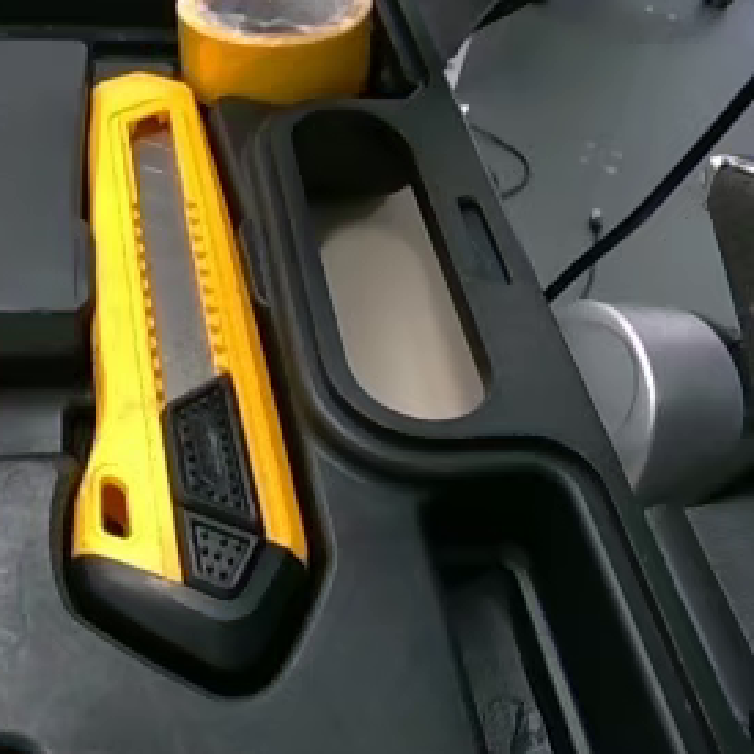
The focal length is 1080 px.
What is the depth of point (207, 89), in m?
0.253
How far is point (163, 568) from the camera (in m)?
0.166
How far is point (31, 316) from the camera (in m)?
0.200
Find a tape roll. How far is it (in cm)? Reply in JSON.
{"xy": [264, 34], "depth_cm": 24.8}
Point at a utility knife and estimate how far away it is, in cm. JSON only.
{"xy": [174, 346], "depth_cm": 20.0}
